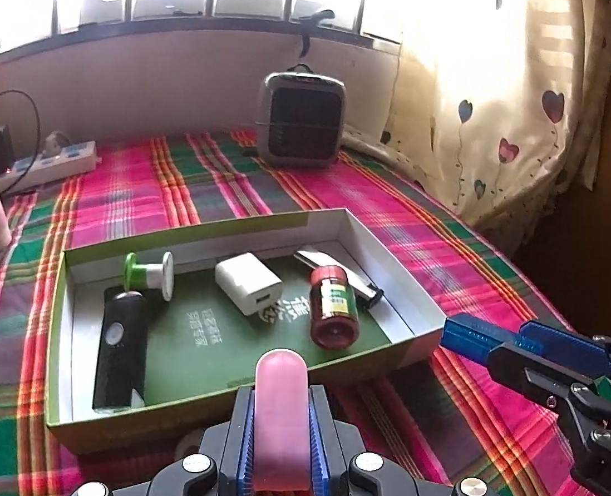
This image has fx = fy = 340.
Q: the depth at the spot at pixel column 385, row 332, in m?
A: Somewhere near 0.238 meters.
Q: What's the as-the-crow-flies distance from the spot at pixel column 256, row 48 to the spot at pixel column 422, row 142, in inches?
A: It comes to 13.9 inches.
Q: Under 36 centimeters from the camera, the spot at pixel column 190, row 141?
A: no
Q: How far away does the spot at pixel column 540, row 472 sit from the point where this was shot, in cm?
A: Around 15.4 centimeters.
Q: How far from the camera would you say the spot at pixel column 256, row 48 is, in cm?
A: 53.6 centimeters or so.
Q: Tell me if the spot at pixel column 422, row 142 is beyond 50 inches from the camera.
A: no
